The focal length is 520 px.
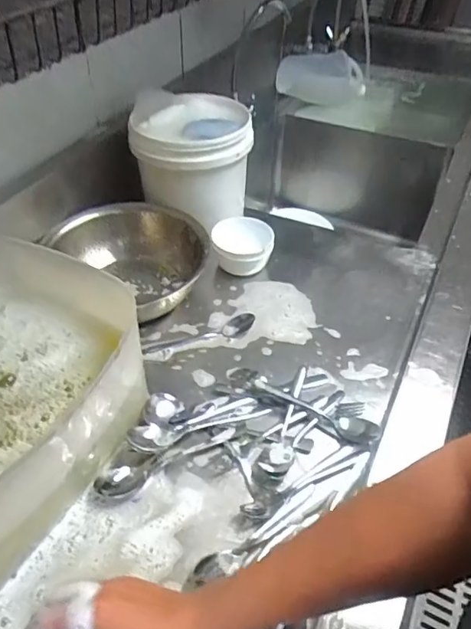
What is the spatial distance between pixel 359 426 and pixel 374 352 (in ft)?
0.548

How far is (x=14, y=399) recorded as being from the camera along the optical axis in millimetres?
601

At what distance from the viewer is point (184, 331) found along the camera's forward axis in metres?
0.828

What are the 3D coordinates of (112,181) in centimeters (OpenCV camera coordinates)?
(-23.2, -24.9, 97.7)

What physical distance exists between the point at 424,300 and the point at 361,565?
1.834ft

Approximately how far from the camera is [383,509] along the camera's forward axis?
38.6 cm

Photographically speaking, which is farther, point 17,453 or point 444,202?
point 444,202

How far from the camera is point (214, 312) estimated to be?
0.852m

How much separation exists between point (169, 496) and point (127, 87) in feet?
2.361

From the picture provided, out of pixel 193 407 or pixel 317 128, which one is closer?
pixel 193 407

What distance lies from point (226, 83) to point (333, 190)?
0.549m

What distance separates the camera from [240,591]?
1.324 ft

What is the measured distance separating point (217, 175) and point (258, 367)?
369mm

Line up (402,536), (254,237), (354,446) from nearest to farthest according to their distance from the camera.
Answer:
1. (402,536)
2. (354,446)
3. (254,237)

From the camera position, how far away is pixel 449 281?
877mm

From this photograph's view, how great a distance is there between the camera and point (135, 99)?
0.977 metres

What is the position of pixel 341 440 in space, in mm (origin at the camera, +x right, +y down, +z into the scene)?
(139, 164, 676)

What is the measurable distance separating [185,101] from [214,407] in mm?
638

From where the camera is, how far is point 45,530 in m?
0.584

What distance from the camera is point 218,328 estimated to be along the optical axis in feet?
2.722

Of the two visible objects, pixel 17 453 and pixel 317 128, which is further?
pixel 317 128

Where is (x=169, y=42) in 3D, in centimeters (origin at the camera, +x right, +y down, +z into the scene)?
(-14.5, -59.8, 114.7)

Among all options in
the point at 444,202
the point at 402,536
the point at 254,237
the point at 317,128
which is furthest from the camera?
the point at 317,128
